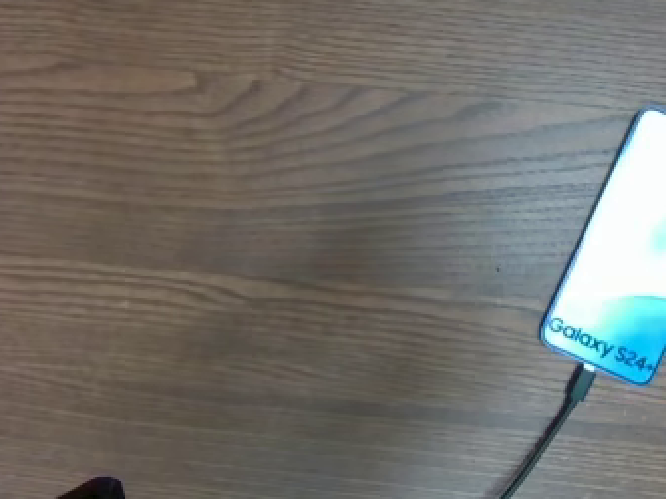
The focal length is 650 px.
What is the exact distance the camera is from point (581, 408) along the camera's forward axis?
14.96 inches

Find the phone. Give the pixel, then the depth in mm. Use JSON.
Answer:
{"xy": [643, 249], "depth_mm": 366}

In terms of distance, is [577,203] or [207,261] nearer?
[577,203]

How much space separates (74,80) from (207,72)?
83mm

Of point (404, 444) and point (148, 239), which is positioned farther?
point (148, 239)

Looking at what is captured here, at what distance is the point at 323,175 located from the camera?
40.8cm

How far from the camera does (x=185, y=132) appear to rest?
422 millimetres

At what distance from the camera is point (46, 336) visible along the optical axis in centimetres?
43.7

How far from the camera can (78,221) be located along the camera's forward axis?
0.433 meters

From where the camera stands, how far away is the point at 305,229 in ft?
1.343

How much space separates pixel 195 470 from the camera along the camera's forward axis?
0.421 m

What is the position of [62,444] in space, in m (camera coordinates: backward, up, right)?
(-0.436, -0.124, -0.168)

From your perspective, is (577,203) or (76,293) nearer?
(577,203)

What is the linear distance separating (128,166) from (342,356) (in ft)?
0.581

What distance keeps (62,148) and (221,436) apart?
0.204 m

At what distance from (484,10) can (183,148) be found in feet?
0.663

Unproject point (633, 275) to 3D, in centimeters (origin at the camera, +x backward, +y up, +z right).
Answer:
(-36.7, -1.5, 18.1)

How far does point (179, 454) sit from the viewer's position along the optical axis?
42.3cm
